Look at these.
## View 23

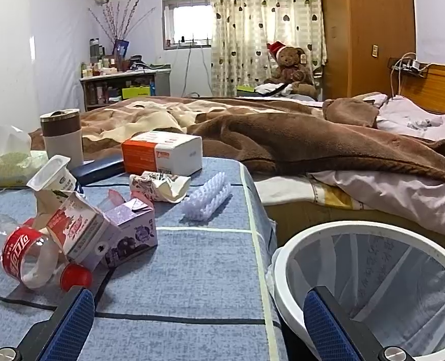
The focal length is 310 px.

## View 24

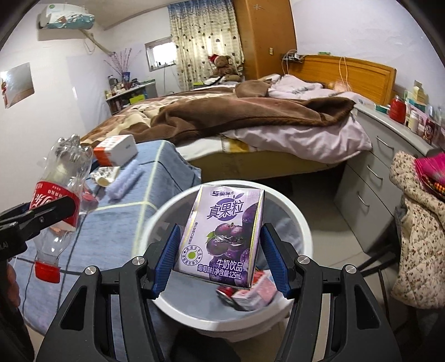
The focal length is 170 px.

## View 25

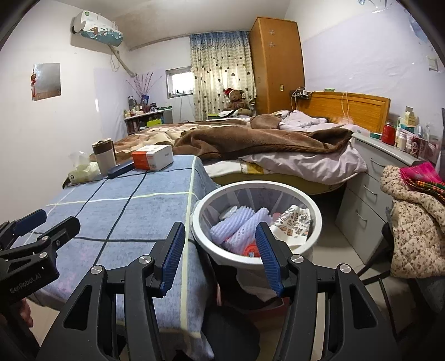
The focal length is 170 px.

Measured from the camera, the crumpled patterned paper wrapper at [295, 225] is 29.0 cm away.
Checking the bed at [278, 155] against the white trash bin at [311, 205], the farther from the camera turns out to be the bed.
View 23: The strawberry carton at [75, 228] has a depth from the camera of 26.3 cm.
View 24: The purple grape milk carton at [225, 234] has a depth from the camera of 10.5 cm.
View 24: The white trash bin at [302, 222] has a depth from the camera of 21.2 cm.
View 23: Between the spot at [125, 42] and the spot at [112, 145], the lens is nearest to the spot at [112, 145].
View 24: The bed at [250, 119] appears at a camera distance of 62.5 cm.
